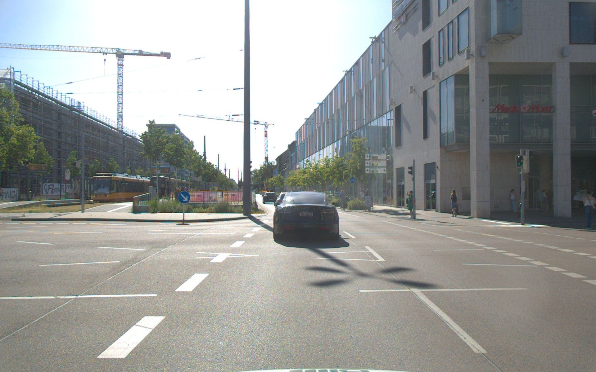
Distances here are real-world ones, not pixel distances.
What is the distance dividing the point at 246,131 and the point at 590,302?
25214mm

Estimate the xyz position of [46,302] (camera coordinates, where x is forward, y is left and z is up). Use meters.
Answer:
(6.67, 3.41, -1.52)

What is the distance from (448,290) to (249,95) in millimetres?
24760

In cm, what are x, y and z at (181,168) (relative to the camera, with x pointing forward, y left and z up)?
(4549, 1106, 130)

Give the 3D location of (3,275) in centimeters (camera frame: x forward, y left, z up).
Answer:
(877, 523, -154)

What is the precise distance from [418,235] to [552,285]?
9222 millimetres

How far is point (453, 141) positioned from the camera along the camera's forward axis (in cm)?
3407

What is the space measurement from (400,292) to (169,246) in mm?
7899

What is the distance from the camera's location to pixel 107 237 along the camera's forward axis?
15878 millimetres

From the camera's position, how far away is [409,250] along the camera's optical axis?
40.4 feet

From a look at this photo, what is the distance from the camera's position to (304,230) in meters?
14.0

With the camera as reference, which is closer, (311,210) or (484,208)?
(311,210)

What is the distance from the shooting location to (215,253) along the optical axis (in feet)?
38.5

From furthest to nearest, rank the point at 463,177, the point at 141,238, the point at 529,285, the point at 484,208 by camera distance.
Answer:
the point at 463,177, the point at 484,208, the point at 141,238, the point at 529,285

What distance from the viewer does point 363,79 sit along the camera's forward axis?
6168 centimetres

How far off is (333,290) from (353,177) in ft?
130

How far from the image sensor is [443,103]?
36069mm

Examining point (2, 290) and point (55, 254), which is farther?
point (55, 254)

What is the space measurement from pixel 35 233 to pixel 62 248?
527 cm

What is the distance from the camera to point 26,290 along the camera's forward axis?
7488 mm

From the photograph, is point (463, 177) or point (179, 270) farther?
point (463, 177)

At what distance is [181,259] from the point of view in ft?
35.4

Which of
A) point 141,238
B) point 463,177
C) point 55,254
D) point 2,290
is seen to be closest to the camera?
point 2,290
